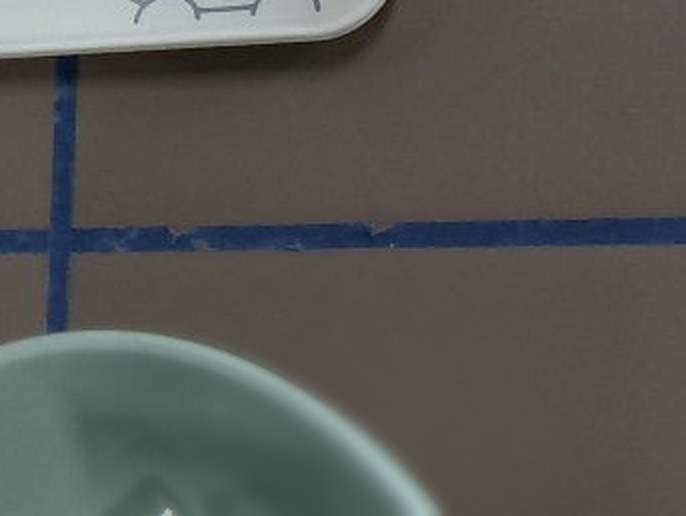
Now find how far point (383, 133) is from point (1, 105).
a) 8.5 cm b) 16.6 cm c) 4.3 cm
b

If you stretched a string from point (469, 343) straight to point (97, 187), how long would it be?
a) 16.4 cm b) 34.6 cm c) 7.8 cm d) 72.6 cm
a

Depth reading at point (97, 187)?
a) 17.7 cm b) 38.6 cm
b

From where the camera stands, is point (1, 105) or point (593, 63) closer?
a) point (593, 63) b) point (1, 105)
a

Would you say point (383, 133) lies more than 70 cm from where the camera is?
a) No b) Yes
a

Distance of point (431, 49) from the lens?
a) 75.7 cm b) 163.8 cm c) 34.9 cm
c

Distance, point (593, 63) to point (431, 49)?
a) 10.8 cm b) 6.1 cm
b

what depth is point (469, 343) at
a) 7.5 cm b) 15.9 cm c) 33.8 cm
c

